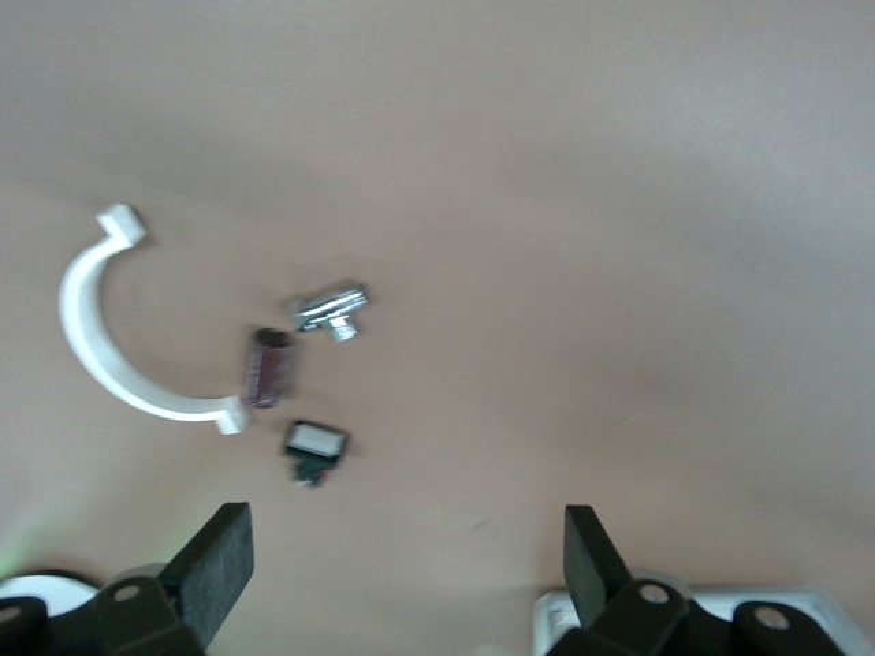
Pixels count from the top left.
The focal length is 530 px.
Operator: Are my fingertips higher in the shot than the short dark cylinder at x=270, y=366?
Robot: No.
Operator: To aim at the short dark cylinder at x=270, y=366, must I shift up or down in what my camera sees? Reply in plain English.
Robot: In the camera picture, the jaws need to travel toward the short dark cylinder at x=270, y=366 by going up.
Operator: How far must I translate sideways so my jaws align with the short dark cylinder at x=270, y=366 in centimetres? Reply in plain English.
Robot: To be in line with the short dark cylinder at x=270, y=366, the fingertips should slide 12.5 centimetres left.
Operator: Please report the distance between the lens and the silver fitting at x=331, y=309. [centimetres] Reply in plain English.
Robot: From the look of it, the silver fitting at x=331, y=309 is 39.7 centimetres from the camera.
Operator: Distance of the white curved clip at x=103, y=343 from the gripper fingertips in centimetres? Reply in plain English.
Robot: Distance from the fingertips to the white curved clip at x=103, y=343: 38.8 centimetres.
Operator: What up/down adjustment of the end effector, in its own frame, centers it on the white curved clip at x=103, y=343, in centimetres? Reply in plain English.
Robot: The up/down move of the end effector in its own frame that lines it up with the white curved clip at x=103, y=343 is 3.0 centimetres up.
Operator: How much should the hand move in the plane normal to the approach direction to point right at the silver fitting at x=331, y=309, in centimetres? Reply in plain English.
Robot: The in-plane displacement from the gripper axis to the silver fitting at x=331, y=309 amounts to 7.3 centimetres left and 6.0 centimetres up.
